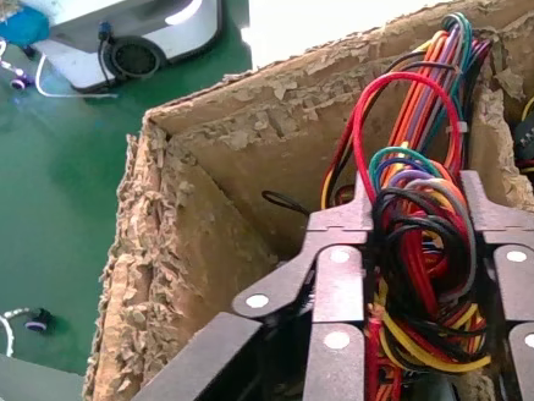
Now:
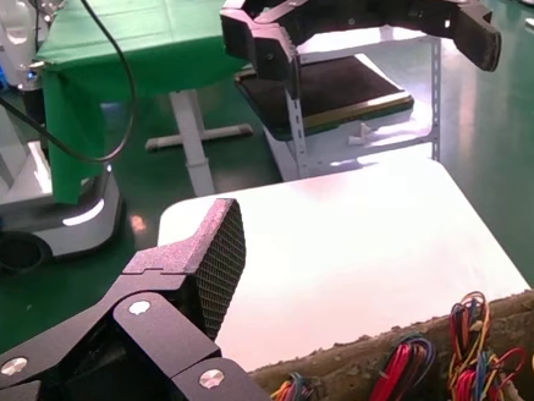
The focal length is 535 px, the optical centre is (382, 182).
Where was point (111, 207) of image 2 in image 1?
[211, 2]
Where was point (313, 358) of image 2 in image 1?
out of view
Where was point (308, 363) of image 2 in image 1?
[475, 4]
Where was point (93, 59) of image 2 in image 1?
out of view
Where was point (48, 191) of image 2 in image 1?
out of view
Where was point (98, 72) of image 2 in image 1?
out of view
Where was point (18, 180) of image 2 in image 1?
out of view
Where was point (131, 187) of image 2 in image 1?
out of view
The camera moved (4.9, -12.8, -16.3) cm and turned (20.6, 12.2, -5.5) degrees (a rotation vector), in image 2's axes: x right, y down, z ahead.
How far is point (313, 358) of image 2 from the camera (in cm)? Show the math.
In image 1: out of view, so can't triangulate
Estimated depth ≈ 41.0 cm
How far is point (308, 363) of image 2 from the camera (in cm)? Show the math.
In image 1: (475, 4)
Lens distortion: small
With the camera's turn undone = (475, 4) rotated by (-20.6, -12.2, 5.5) degrees = (364, 208)
Disparity in y = 208 - 363 = -155 px
Pixels from centre = 208 - 182 = 26 px
Depth = (focal length · move down - pixels from centre · move ahead) / disparity = (535 · (-12.8) - 26 · (-16.3)) / (-155) = (-6848 - (-423.8)) / (-155) = -6424.2 / (-155) = 41.4 cm
